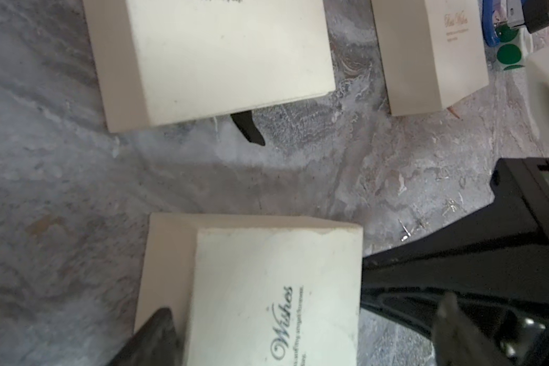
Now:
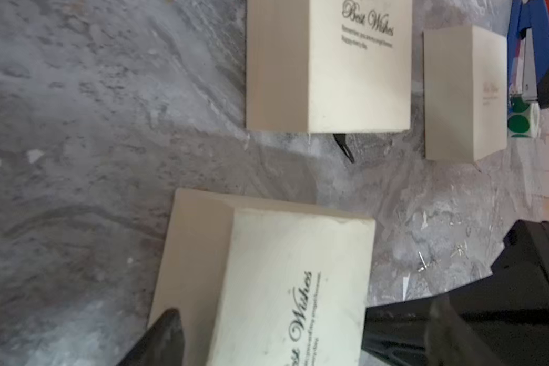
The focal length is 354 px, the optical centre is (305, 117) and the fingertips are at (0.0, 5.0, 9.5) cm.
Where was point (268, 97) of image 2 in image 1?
[115, 88]
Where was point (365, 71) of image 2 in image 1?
[244, 30]
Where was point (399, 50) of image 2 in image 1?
out of view
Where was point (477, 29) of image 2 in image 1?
out of view
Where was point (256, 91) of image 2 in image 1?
[105, 84]
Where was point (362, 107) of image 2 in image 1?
[246, 77]
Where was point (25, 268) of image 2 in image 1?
out of view
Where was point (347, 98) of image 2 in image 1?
[216, 70]
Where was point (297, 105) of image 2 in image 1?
[134, 94]
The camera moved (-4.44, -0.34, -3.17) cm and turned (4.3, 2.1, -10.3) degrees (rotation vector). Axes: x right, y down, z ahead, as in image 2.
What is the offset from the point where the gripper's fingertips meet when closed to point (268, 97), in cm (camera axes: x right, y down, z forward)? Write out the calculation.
Match in image 1: (115, 88)
Lens distortion: small
With the camera's turn undone = (115, 88) rotated by (-4.3, -2.1, 10.3) degrees = (105, 79)
Parallax in x = 105 - 268 = -163 px
Pixels from centre = 105 - 305 = -200 px
Depth = (focal length * move right - pixels from centre * move ahead) / parallax = (354 * (-4.44) - (-200) * (-3.17)) / (-163) = (-1571.76 - 634) / (-163) = -2205.76 / (-163) = 13.5 cm
Right of the camera = (x - centre x) * depth / focal length = (268 - 305) * 13.5 / 354 = -1.4 cm
Down from the camera = (y - centre y) * depth / focal length = (97 - 117) * 13.5 / 354 = -0.8 cm
From the fingertips = (right, down, depth) - fingertips = (-1.4, -0.8, 13.5) - (0.0, 5.0, 9.5) = (-1.4, -5.8, 4.0) cm
Between the fingers? no
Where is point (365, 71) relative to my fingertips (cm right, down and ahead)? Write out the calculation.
Match in image 1: (244, 30)
Lens distortion: small
With the camera's turn undone = (244, 30) rotated by (-4.3, -2.1, 10.3) degrees = (246, 47)
Parallax in x = 246 - 365 = -119 px
Pixels from centre = 246 - 305 = -59 px
Depth = (focal length * move right - pixels from centre * move ahead) / parallax = (354 * (-4.44) - (-59) * (-3.17)) / (-119) = (-1571.76 - 187.03) / (-119) = -1758.79 / (-119) = 14.8 cm
Right of the camera = (x - centre x) * depth / focal length = (365 - 305) * 14.8 / 354 = 2.5 cm
Down from the camera = (y - centre y) * depth / focal length = (71 - 117) * 14.8 / 354 = -1.9 cm
From the fingertips = (right, down, depth) - fingertips = (2.5, -1.9, 14.8) - (0.0, 5.0, 9.5) = (2.5, -6.9, 5.3) cm
Between the fingers? no
